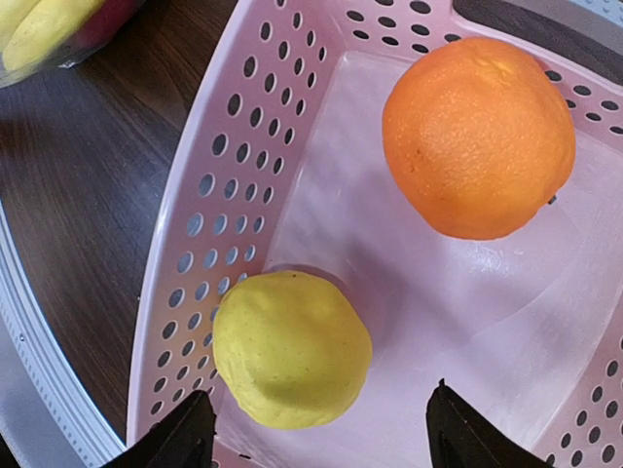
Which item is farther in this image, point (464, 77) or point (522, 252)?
point (522, 252)

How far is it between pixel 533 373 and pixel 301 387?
0.411ft

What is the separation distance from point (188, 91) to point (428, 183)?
0.567 ft

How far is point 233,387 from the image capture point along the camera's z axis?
116 millimetres

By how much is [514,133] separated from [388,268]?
0.312ft

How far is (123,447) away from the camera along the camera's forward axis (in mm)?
238

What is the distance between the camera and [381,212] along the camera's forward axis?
0.160 m

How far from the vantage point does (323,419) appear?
115mm

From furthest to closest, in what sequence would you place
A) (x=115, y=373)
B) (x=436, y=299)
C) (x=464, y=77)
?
(x=115, y=373) → (x=436, y=299) → (x=464, y=77)

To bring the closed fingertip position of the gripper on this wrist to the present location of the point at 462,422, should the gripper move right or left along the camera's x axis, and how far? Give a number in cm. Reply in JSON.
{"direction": "right", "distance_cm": 3.5}

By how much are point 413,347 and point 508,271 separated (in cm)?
6.1

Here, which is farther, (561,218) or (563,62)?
(561,218)

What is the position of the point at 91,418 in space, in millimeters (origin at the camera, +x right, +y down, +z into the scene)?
(-233, 194, 250)

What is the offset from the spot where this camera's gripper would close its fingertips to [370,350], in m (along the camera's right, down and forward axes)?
(0.022, -0.003, 0.045)

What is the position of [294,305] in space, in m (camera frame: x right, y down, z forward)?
(-0.008, 0.028, 0.125)

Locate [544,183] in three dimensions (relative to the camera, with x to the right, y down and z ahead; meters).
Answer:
(0.069, -0.014, 0.082)

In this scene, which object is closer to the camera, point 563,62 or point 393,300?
point 563,62

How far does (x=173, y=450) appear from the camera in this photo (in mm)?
62

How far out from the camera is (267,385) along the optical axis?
4.26 inches

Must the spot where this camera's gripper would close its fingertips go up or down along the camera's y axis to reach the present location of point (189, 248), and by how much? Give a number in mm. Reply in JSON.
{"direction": "up", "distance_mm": 49}

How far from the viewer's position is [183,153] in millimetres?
98

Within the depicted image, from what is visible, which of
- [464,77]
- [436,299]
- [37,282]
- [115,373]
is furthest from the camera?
[37,282]

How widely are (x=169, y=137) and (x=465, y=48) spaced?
0.184 m

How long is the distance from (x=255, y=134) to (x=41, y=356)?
38.0cm

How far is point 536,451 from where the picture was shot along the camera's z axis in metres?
0.127

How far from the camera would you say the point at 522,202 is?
86 mm

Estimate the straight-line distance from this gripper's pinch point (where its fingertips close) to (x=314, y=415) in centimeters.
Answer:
2.4
